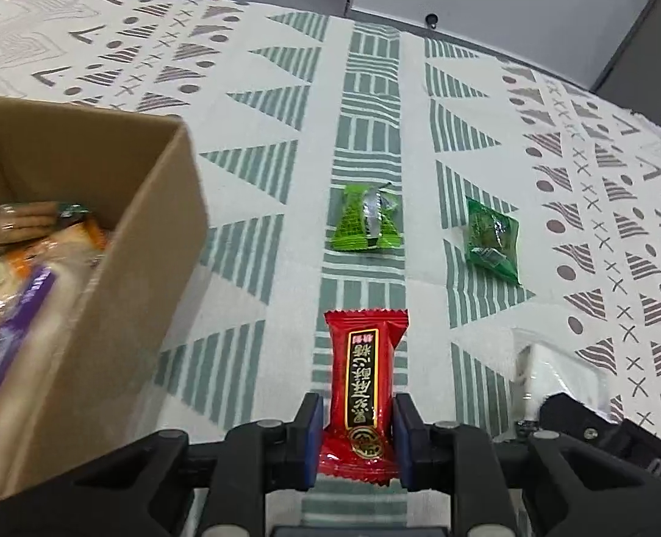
### Give me the range from the camera to the spot at pixel (47,365). Roughly is fine.
About 160 millimetres

### Compute the depth of the spot at pixel (400,214) in camera coordinates. Roughly is fine.
About 317 millimetres

### Can you tell how far the spot at pixel (518,197) is from the camera? Roughly is fine.
About 351 millimetres

### Of the spot at pixel (61,199) and the spot at pixel (444,165), is the latter farther from the camera?
Yes

